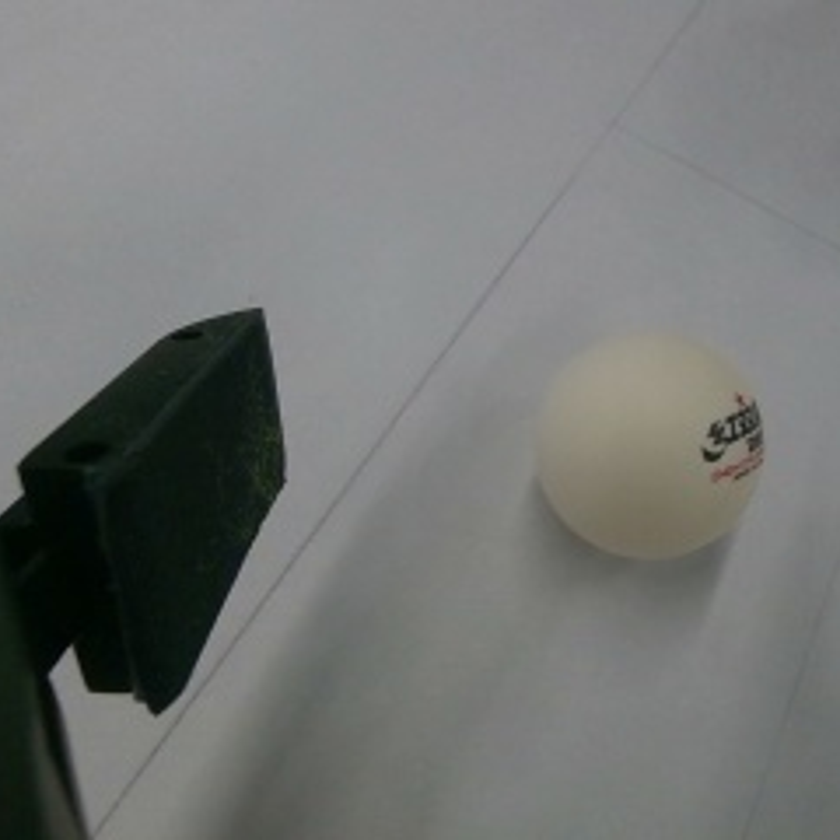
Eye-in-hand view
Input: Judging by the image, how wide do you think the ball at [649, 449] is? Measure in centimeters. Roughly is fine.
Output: The ball at [649, 449] has a width of 4 centimeters.
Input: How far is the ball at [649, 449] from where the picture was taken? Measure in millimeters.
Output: Along the camera's viewing axis, the ball at [649, 449] is 118 millimeters out.
